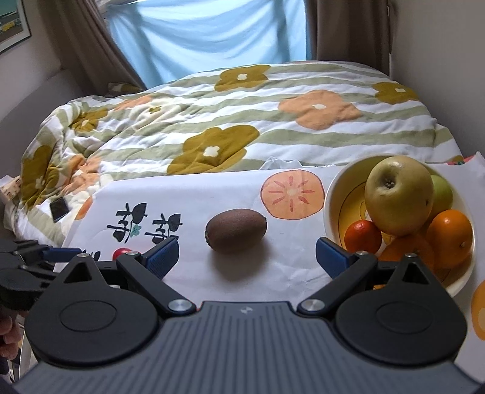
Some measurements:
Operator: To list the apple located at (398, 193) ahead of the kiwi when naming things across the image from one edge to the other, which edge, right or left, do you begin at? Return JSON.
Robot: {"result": "right"}
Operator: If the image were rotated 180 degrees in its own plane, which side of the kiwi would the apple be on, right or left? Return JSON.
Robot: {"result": "left"}
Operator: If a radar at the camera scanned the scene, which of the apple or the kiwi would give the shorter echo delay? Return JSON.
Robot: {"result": "the apple"}
